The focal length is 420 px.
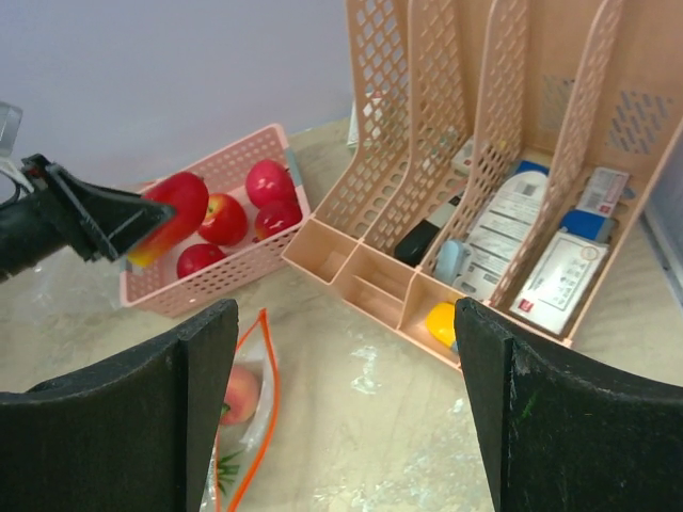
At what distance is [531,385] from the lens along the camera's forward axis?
8.7 cm

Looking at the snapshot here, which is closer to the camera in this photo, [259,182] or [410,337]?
[410,337]

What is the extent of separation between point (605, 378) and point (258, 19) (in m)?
0.64

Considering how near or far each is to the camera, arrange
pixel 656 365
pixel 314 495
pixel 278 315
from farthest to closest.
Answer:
pixel 278 315
pixel 314 495
pixel 656 365

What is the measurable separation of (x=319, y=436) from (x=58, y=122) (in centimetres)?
66.9

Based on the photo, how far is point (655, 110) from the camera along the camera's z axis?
41.3cm

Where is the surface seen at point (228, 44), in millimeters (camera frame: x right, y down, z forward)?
(-175, -317, 606)

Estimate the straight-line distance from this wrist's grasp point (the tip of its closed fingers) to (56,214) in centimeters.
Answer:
33.8

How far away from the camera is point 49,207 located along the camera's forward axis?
1.179ft

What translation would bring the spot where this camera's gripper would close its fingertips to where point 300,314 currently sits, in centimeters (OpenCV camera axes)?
(-6.5, 5.6, 42.9)

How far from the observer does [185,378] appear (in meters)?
0.10

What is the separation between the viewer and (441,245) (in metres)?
0.48

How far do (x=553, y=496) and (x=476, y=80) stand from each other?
0.53 meters

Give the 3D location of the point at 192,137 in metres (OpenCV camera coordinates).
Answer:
(-0.281, -0.224, 0.750)

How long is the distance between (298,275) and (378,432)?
0.24 meters

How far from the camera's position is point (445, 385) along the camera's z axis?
0.48 m

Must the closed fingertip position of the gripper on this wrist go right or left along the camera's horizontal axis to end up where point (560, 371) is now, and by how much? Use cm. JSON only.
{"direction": "right", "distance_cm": 4.2}

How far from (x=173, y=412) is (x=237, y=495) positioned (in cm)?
38.5

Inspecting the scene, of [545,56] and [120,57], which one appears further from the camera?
[120,57]

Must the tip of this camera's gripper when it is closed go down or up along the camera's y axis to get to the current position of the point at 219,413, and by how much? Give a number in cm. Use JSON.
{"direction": "down", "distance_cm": 3.1}

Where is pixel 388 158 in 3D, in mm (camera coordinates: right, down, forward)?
(59, -152, 617)

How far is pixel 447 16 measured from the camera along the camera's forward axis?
443 millimetres

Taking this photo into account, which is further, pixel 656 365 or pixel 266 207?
pixel 266 207

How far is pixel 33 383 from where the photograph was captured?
677 mm

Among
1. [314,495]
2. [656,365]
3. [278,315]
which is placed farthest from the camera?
[278,315]

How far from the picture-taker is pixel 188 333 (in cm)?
10.8

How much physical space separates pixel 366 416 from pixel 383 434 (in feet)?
0.09
